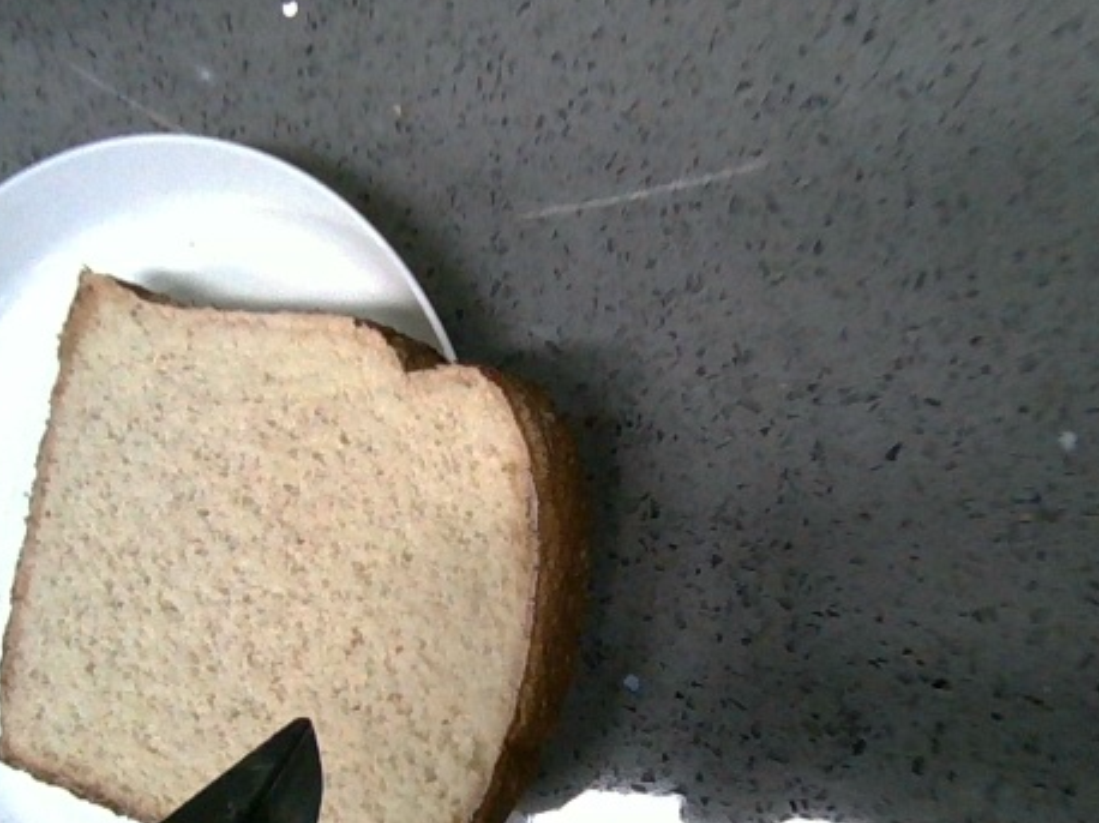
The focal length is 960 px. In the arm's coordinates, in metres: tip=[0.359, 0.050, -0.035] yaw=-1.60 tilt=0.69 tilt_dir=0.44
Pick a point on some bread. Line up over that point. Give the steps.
Bread: pixel (298, 514)
Spot straight below the gripper: (809, 692)
Offset right in the picture ~ -0.089 m
Offset up in the picture ~ 0.031 m
Picture right, in the arm's axes = (cos(yaw), sin(yaw)) = (cos(-1.60), sin(-1.60)) = (-0.029, -1.000)
Picture up, in the arm's axes = (-sin(yaw), cos(yaw)) = (1.000, -0.029)
Move = offset right * picture right + offset up * picture up = -0.089 * (-0.029, -1.000) + 0.031 * (1.000, -0.029) = (0.034, 0.088) m
Target = tip + move = (0.359, 0.050) + (0.034, 0.088) = (0.393, 0.138) m
Distance to move = sqrt(0.034**2 + 0.088**2) = 0.094 m
Lined up before the move (within 0.02 m)? 0.094 >= 0.02, so no
